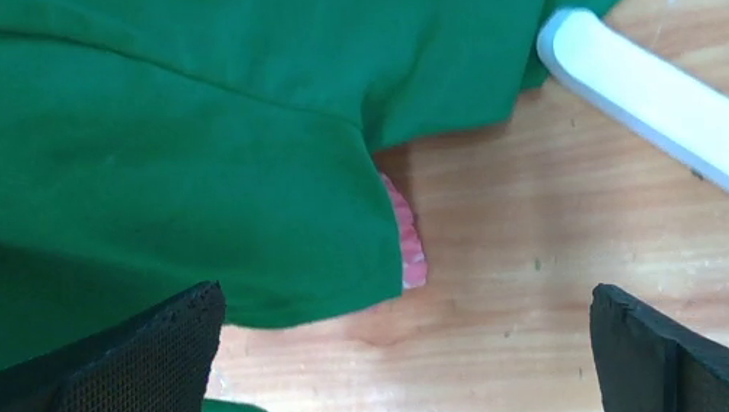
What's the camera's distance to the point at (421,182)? 0.328 m
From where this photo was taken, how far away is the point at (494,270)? 0.305 m
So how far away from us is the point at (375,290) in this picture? 0.263 m
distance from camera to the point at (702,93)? 0.267 m
